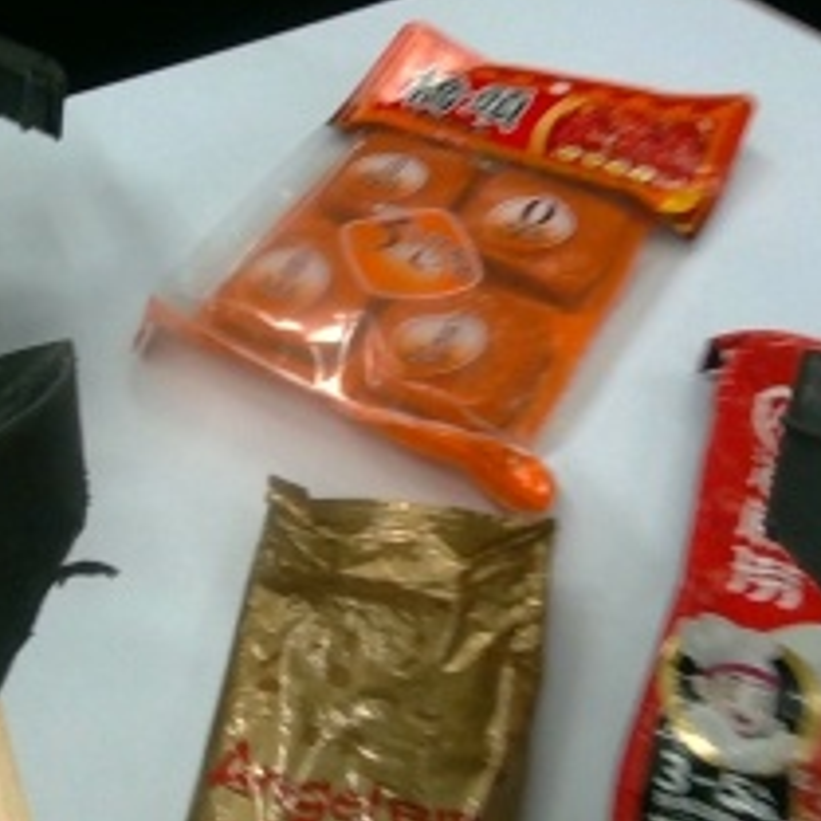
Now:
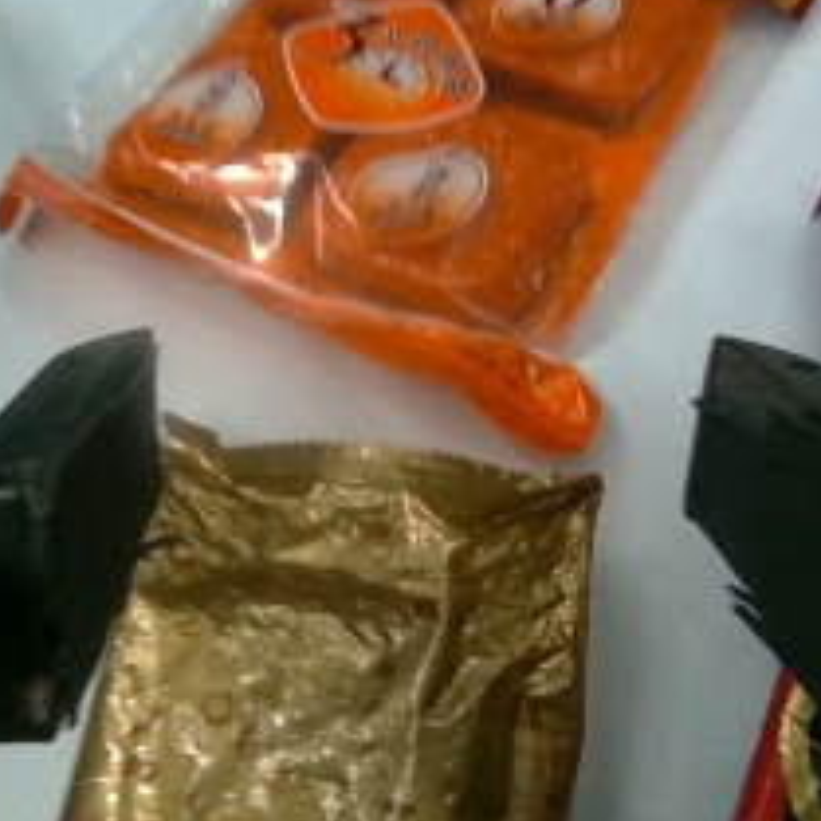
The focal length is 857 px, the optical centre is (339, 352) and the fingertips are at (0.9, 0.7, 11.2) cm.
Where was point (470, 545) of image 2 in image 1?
[472, 567]
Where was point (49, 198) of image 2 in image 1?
[170, 329]
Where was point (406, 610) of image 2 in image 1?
[431, 605]
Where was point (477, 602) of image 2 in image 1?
[476, 599]
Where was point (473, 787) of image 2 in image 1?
[475, 703]
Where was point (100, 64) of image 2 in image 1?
[207, 235]
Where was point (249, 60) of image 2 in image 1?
[318, 243]
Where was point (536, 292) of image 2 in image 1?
[514, 412]
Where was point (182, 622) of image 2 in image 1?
[290, 603]
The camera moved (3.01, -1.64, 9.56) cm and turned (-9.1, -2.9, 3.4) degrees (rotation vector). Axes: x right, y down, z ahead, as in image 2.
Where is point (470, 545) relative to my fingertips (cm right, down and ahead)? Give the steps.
Same point in image 1: (472, 567)
Lens distortion: small
Without the rotation = (472, 567) rotated by (9.1, 2.9, -3.4) degrees = (521, 419)
Parallax in y = 419 - 545 = -126 px
Pixels from centre = 419 - 352 = 67 px
Depth = (focal length · move down - pixels from centre · move ahead) / parallax = (857 · (-1.64) - 67 · 9.56) / (-126) = (-1405.48 - 640.52) / (-126) = -2046 / (-126) = 16.2 cm
Right of the camera = (x - centre x) · depth / focal length = (470 - 339) · 16.2 / 857 = 2.5 cm
Down from the camera = (y - centre y) · depth / focal length = (545 - 352) · 16.2 / 857 = 3.6 cm
From the fingertips = (right, down, depth) - fingertips = (2.5, 3.6, 16.2) - (0.9, 0.7, 11.2) = (1.6, 2.9, 5.0) cm
Would the fingertips close on that exact spot? no
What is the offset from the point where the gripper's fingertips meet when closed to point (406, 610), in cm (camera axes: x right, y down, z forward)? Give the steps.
Same point in image 1: (431, 605)
Lens distortion: small
Without the rotation = (431, 605) rotated by (9.1, 2.9, -3.4) degrees = (482, 457)
Parallax in y = 457 - 610 = -153 px
Pixels from centre = 457 - 352 = 105 px
Depth = (focal length · move down - pixels from centre · move ahead) / parallax = (857 · (-1.64) - 105 · 9.56) / (-153) = (-1405.48 - 1003.8) / (-153) = -2409.28 / (-153) = 15.7 cm
Right of the camera = (x - centre x) · depth / focal length = (406 - 339) · 15.7 / 857 = 1.2 cm
Down from the camera = (y - centre y) · depth / focal length = (610 - 352) · 15.7 / 857 = 4.7 cm
From the fingertips = (right, down, depth) - fingertips = (1.2, 4.7, 15.7) - (0.9, 0.7, 11.2) = (0.3, 4.0, 4.5) cm
Would the fingertips close on that exact spot? no
